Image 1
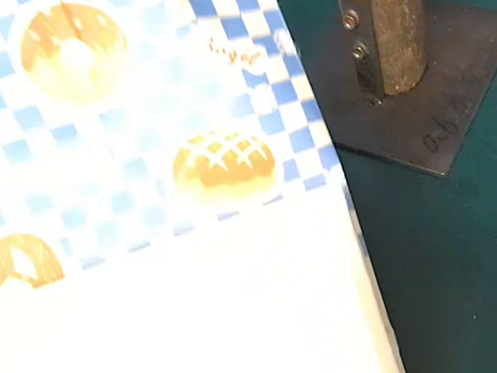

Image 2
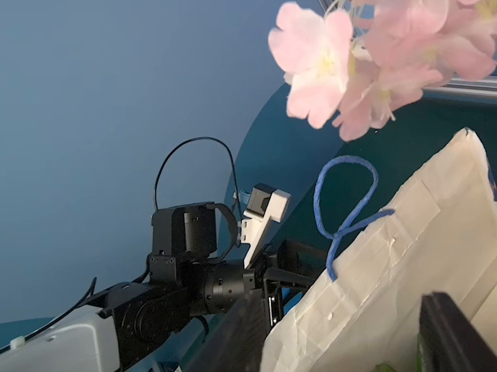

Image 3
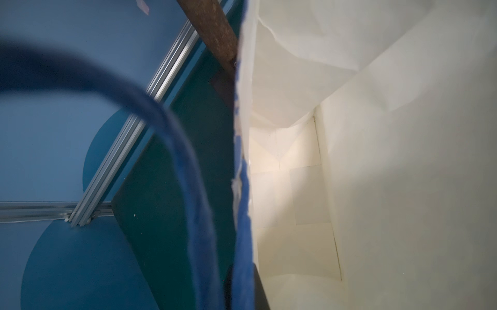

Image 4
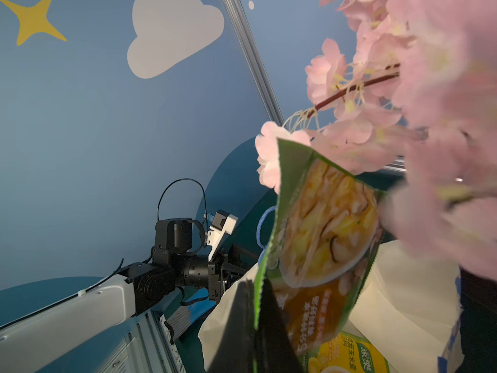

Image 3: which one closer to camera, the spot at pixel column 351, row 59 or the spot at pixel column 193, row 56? The closer one is the spot at pixel column 351, row 59.
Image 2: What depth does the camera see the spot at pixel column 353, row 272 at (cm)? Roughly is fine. Close to 28 cm.
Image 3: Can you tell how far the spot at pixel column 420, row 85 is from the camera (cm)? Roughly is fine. The depth is 13 cm.
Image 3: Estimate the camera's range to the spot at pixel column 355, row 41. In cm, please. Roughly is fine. About 10 cm from the camera.
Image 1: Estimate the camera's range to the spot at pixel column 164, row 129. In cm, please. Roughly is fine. The spot at pixel column 164, row 129 sits about 24 cm away.
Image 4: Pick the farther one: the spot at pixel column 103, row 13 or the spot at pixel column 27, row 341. The spot at pixel column 103, row 13 is farther.
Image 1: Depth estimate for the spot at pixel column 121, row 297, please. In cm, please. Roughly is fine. The spot at pixel column 121, row 297 sits about 23 cm away.
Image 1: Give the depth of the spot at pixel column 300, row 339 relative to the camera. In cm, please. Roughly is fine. Maybe 22 cm.
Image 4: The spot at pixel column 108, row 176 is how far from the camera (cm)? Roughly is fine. 55 cm, roughly.
